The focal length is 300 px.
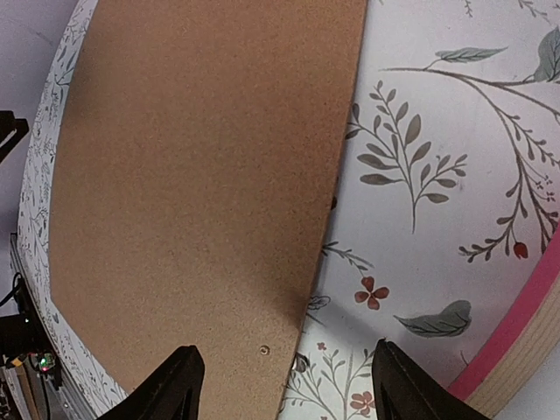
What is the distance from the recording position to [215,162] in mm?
141

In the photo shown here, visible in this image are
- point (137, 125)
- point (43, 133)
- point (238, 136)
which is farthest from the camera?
point (43, 133)

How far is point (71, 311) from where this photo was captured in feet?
0.770

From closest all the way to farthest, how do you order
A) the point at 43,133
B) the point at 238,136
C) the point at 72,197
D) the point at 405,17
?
the point at 405,17, the point at 238,136, the point at 72,197, the point at 43,133

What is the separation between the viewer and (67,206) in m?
0.235

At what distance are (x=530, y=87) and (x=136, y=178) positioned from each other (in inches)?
8.18

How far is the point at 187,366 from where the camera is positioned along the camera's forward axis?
8.6 cm

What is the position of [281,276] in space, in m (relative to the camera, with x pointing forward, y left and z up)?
(0.121, 0.000, -0.028)

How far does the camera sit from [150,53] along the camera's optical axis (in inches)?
6.90

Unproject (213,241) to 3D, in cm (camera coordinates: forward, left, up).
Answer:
(14.1, 3.3, -1.6)

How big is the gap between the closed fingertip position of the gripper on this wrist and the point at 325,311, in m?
0.028

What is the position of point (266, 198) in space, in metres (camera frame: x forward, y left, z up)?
(0.126, 0.007, 0.004)

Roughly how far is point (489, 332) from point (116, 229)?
217 millimetres

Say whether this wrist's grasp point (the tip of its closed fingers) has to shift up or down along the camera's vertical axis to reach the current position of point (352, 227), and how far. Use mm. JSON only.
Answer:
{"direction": "up", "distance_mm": 45}

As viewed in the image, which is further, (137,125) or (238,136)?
(137,125)

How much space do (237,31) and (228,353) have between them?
16.5 cm

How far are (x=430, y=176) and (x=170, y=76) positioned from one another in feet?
0.504

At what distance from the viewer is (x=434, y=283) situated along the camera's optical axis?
0.094 m

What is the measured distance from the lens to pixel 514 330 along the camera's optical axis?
7.5 cm

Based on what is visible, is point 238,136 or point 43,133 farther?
point 43,133

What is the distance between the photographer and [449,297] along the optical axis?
9.1 centimetres

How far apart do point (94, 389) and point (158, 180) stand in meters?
0.253

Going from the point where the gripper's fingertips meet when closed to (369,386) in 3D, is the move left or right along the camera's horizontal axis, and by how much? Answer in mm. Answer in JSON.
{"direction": "right", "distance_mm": 34}

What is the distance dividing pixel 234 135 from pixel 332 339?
10.0 centimetres

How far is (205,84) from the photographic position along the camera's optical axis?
146 mm

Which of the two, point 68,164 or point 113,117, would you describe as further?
point 68,164

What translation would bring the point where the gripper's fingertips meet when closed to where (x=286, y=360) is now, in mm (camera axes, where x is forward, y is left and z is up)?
(25, -1, -14)
